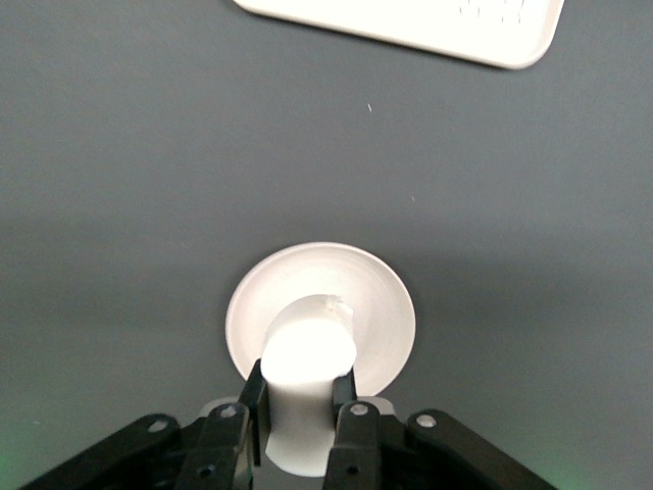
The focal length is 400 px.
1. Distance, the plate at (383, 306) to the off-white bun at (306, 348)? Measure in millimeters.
293 mm.
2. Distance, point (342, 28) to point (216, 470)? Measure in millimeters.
367 mm.
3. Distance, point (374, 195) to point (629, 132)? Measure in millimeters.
268 mm.
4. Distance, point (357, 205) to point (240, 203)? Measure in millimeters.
119 mm.
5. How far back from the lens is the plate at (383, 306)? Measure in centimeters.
43.2 cm.
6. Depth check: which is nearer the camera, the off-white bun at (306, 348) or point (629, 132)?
The off-white bun at (306, 348).
